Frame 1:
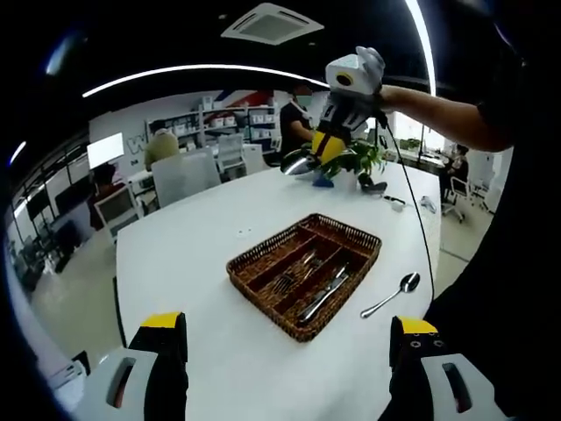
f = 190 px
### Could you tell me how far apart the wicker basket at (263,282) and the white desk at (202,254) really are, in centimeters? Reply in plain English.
Roughly 24.3 cm.

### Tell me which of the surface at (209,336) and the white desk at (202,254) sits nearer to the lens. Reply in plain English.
Pretty sure it's the surface at (209,336).

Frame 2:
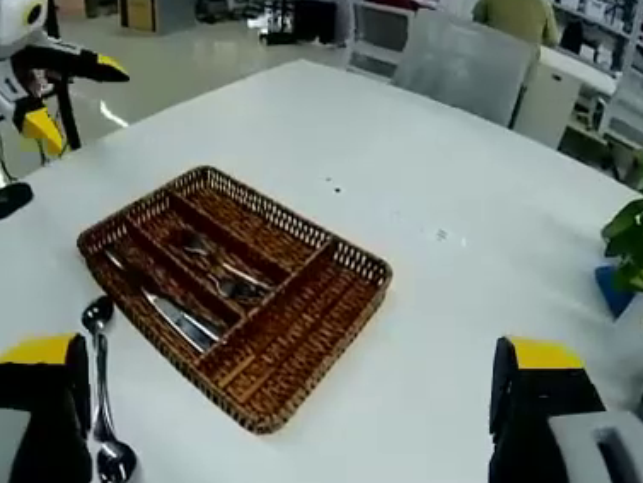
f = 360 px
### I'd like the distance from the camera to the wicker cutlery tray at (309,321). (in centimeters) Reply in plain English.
Maybe 43.2 cm.

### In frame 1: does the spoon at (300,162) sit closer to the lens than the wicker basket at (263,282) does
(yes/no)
Yes.

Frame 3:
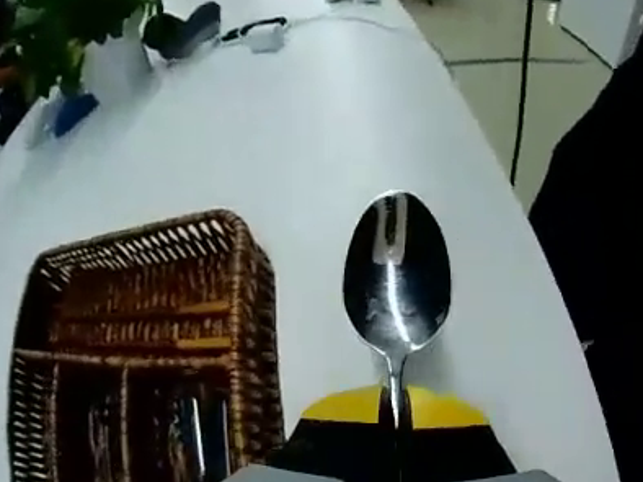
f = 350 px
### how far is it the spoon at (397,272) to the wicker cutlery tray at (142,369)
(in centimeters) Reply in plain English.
It comes to 16.6 cm.

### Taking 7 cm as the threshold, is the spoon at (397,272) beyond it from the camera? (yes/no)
Yes.

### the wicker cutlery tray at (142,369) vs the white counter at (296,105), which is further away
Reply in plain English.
The white counter lies farther out.

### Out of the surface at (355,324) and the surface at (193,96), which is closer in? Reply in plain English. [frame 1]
The surface at (355,324) is closest.

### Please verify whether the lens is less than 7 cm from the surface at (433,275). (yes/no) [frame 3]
No.

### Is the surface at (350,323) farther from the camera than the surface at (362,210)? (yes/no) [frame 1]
No.

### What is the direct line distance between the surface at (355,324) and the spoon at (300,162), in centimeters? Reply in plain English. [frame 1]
My estimate is 31.7 cm.

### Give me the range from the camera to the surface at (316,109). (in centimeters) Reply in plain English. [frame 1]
It's about 535.2 cm away.

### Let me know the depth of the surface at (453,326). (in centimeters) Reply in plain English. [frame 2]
Close to 44.9 cm.

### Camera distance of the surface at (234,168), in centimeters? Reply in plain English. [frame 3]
Somewhere near 31.9 cm.

